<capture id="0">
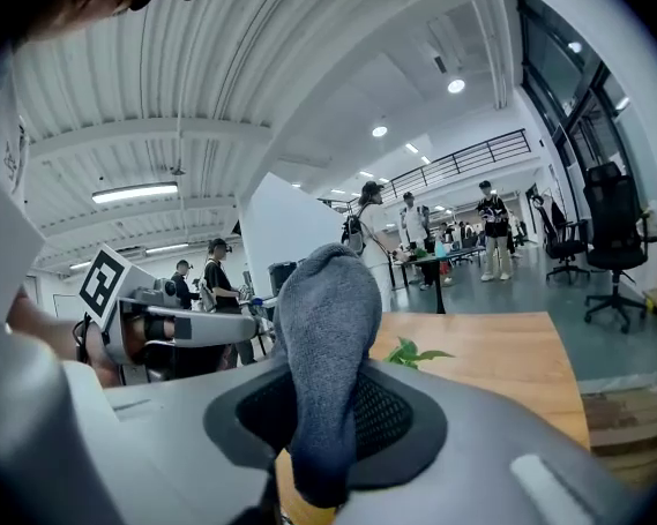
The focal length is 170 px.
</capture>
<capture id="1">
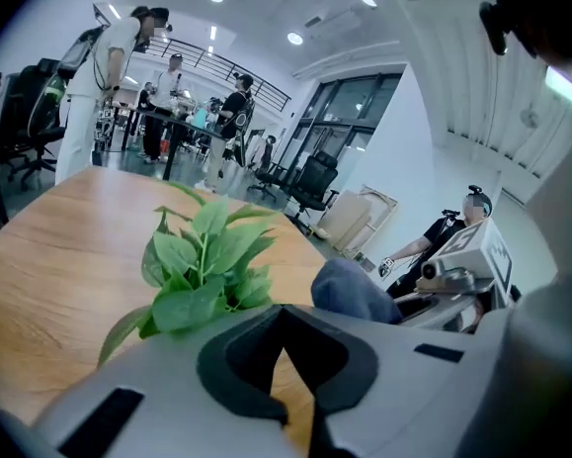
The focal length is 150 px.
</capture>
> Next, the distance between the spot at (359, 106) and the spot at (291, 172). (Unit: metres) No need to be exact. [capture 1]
Around 2.8 m
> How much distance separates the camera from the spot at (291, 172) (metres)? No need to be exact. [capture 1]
Around 4.7 m
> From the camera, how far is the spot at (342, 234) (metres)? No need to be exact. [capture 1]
Around 2.5 m
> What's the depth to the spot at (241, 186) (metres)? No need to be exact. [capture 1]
Around 2.9 m
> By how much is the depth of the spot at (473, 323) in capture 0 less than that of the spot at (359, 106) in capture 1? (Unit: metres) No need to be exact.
2.5 m
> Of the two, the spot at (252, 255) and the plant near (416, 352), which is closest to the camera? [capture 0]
The plant near (416, 352)
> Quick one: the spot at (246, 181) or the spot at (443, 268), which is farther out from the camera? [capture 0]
The spot at (443, 268)
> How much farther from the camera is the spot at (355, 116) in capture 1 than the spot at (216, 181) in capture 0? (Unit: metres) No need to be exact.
0.7 m
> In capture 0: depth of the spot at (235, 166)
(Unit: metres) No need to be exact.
Around 2.3 m
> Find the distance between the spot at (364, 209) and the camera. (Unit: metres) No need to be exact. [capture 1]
Around 2.4 m
